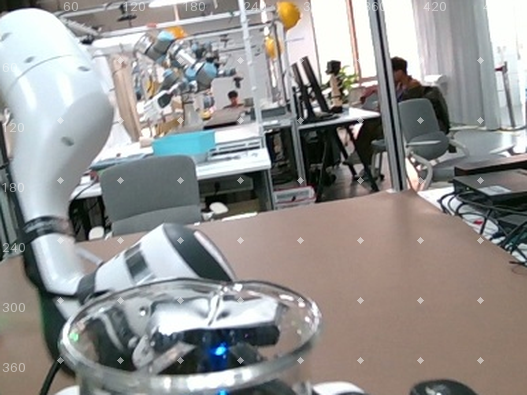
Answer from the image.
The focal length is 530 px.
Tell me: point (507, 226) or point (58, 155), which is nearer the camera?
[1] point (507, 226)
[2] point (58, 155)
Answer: 2
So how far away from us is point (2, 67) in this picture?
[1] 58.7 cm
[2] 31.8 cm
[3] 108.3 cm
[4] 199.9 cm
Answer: 1
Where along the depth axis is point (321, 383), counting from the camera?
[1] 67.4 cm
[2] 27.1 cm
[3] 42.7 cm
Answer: 1
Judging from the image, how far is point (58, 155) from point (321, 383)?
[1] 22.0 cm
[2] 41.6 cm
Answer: 2
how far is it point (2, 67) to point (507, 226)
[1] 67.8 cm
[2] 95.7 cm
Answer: 2
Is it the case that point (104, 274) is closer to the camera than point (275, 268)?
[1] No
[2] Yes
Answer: 2
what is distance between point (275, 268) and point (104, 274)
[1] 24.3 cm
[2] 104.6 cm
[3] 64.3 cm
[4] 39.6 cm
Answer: 3
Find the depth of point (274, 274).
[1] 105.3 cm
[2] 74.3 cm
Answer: 1
